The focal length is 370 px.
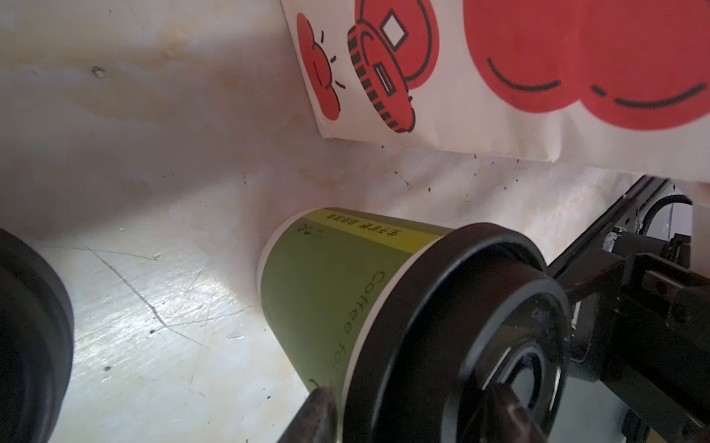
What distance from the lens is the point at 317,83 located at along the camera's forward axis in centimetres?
16.5

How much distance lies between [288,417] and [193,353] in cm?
6.8

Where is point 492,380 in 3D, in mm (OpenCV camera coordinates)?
(35, 37, 91)

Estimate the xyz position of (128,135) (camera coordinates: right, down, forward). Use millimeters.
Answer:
(-81, -30, 145)

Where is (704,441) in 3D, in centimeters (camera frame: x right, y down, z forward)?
(10.1, 6.0, 9.6)

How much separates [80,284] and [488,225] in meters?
0.145

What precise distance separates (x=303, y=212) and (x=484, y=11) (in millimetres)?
124

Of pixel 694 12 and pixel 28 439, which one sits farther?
pixel 28 439

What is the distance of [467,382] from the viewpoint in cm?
8.7

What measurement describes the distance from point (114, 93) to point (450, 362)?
0.458 ft

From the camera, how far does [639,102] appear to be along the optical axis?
6.9cm

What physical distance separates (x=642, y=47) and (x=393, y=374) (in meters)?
0.087

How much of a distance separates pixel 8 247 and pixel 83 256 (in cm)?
2.3

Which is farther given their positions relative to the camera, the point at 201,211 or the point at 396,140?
the point at 201,211

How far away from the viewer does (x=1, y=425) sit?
11.1 cm

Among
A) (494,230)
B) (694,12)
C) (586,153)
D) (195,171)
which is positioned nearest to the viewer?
(694,12)

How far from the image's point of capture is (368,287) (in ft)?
0.366

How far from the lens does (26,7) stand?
0.405 ft

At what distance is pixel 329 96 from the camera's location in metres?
0.161

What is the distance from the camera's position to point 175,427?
180 millimetres

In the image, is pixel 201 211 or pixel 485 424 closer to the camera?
pixel 485 424

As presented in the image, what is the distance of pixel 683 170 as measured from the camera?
68 millimetres

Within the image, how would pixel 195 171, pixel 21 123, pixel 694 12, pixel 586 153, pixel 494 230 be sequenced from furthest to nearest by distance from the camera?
pixel 195 171 → pixel 21 123 → pixel 494 230 → pixel 586 153 → pixel 694 12
